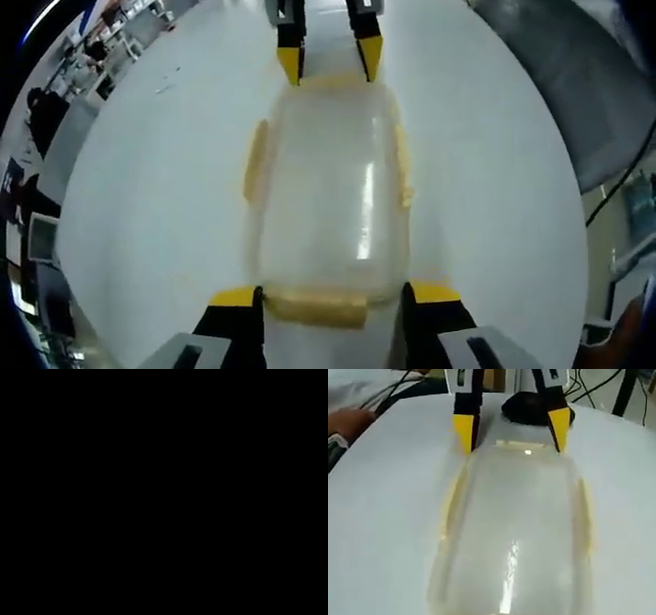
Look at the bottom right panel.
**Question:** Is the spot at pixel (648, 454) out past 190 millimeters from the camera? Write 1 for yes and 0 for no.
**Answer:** 1

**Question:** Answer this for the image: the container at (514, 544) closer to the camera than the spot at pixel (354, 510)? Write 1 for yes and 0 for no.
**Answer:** 1

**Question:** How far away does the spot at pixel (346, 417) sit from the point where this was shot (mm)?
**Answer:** The depth is 492 millimeters.

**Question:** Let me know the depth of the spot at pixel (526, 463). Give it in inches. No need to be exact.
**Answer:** The spot at pixel (526, 463) sits about 8 inches away.

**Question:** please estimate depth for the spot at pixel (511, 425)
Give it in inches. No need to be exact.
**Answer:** I'd estimate 11 inches.

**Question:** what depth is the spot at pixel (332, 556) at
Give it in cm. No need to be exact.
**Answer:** 15 centimeters.

